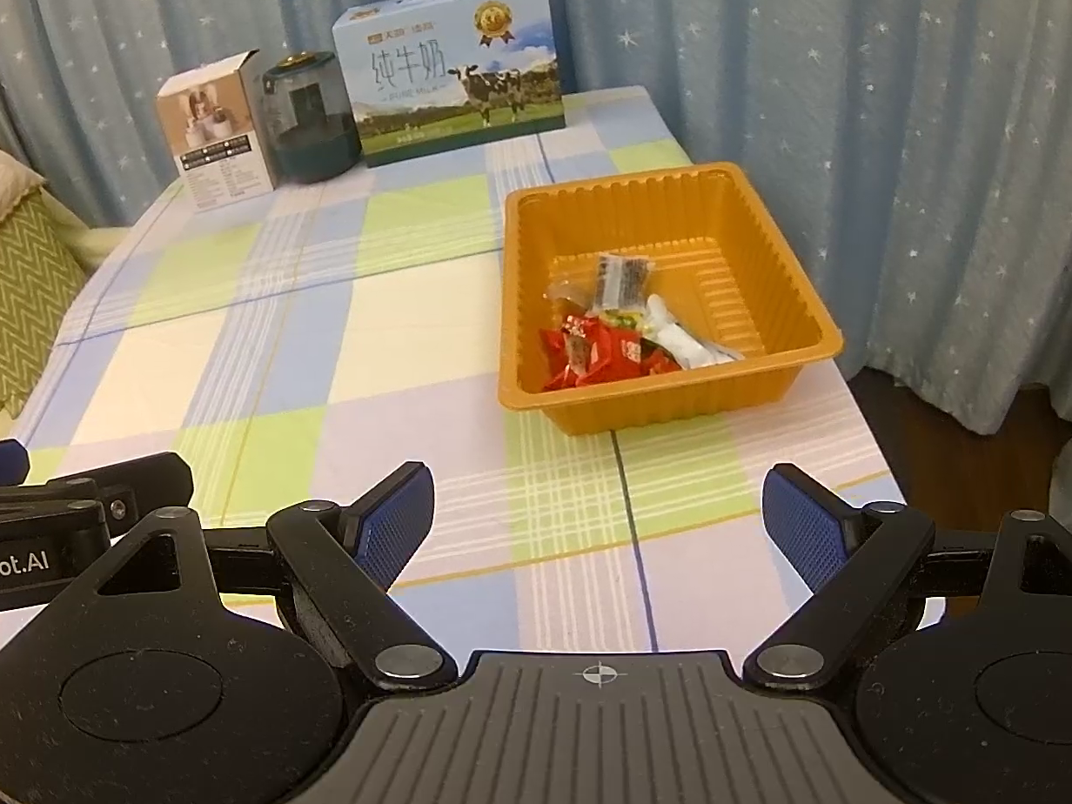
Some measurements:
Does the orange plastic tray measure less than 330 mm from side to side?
yes
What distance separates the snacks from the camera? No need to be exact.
449 mm
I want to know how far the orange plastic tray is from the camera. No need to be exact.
461 mm
